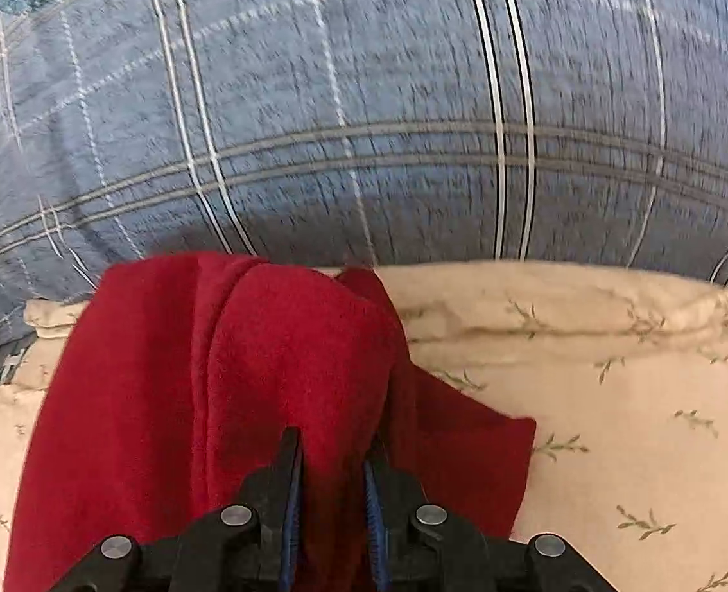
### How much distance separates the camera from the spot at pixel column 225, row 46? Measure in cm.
15.5 centimeters

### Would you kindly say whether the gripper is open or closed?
The gripper is open, with a gap between its fingers.

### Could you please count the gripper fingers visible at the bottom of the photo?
There are two gripper fingers visible.

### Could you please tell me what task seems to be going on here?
The gripper seems to be handling a piece of red fabric on a bed-like surface.

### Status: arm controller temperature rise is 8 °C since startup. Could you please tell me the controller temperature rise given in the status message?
The controller temperature rise is 8 °C.

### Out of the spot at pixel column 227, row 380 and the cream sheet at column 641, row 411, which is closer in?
the spot at pixel column 227, row 380

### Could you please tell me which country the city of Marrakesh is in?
Morocco

